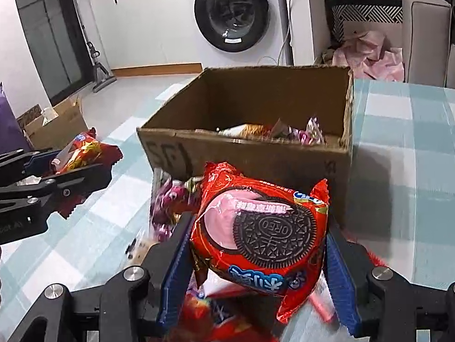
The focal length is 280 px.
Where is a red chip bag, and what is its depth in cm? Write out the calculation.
Position in the image: (260, 234)
Edge pixels: (191, 232), (322, 254)
Apparent span = sqrt((322 - 191)^2 + (254 - 232)^2) = 133 px
True span ≈ 4.7 cm
Distance = focal length * true span / apparent span = 280 * 4.7 / 133 = 9.9 cm
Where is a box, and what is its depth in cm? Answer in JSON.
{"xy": [178, 138], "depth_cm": 28.5}
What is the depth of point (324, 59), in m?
1.999
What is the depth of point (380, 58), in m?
2.063
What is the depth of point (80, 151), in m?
0.189
